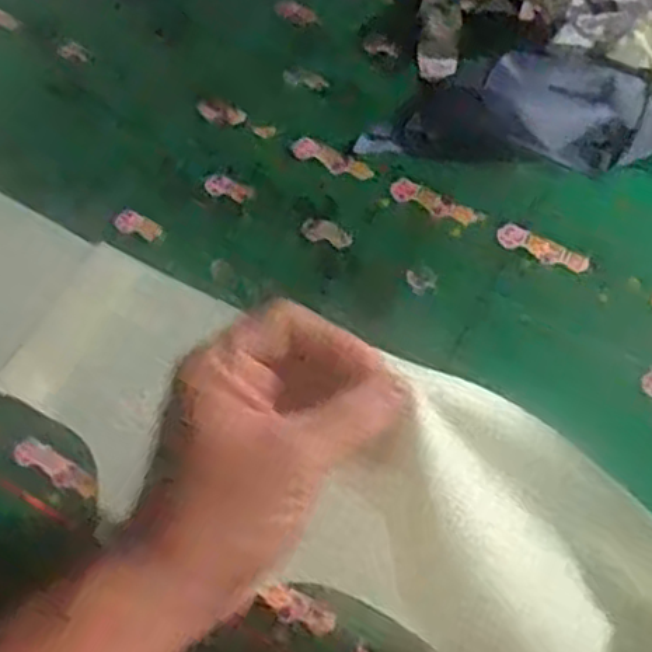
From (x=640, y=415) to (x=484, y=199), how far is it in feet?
0.546

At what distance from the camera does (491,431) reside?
0.426 m

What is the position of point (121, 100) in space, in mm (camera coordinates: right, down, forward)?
(-146, -161, 659)

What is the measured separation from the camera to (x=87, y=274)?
2.004ft

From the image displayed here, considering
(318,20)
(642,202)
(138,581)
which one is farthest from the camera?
(318,20)

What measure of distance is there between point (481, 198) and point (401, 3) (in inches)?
7.05

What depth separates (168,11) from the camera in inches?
27.53

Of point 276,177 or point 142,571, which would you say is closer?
point 142,571

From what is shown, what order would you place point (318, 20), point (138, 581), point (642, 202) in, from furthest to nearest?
point (318, 20), point (642, 202), point (138, 581)

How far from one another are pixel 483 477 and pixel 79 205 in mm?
345

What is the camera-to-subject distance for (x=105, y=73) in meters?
0.670

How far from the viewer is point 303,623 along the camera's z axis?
1.673ft

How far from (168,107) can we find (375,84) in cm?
14.6

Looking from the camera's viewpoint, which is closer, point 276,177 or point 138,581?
point 138,581

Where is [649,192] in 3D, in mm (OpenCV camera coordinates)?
(209, -86, 584)

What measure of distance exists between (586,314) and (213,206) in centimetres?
25.1

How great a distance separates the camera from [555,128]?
59.3cm

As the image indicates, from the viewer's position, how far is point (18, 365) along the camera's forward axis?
0.586 metres

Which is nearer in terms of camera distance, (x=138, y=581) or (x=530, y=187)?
(x=138, y=581)

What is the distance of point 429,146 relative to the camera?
61.0 cm

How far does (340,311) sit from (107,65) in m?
0.266

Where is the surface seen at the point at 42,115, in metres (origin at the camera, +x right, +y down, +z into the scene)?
(-0.202, -0.151, 0.666)

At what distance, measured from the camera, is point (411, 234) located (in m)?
0.593
